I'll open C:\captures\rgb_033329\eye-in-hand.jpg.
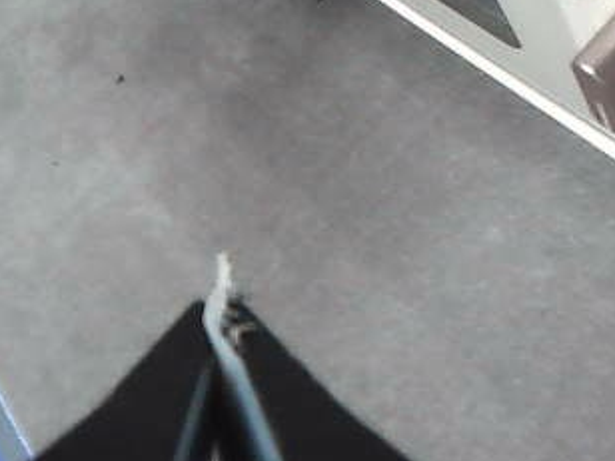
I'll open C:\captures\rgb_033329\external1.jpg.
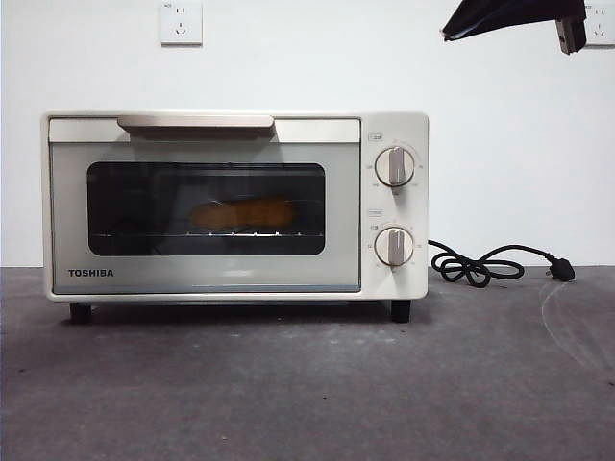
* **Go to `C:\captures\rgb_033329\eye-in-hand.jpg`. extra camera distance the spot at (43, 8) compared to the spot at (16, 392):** 8.7 centimetres
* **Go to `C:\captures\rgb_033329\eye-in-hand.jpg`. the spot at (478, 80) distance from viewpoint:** 39.3 centimetres
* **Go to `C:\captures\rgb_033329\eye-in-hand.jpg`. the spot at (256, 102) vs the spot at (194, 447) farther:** the spot at (256, 102)
